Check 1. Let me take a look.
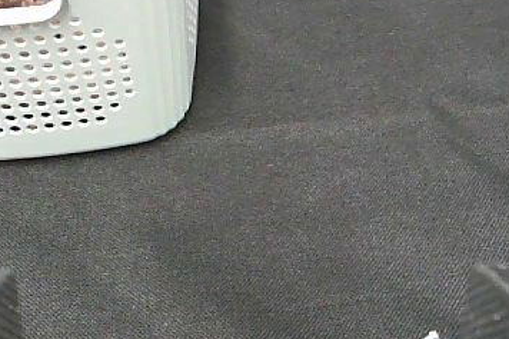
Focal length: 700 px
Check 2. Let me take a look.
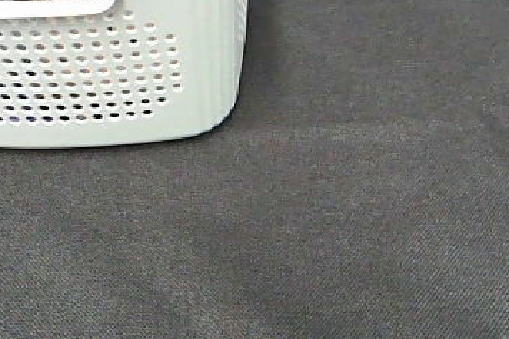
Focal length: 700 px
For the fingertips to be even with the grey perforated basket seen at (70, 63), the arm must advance 288 mm.
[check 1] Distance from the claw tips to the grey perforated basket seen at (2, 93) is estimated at 325 mm.
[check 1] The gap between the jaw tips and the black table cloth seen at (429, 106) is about 393 mm.
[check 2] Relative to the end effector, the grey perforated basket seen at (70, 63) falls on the left.
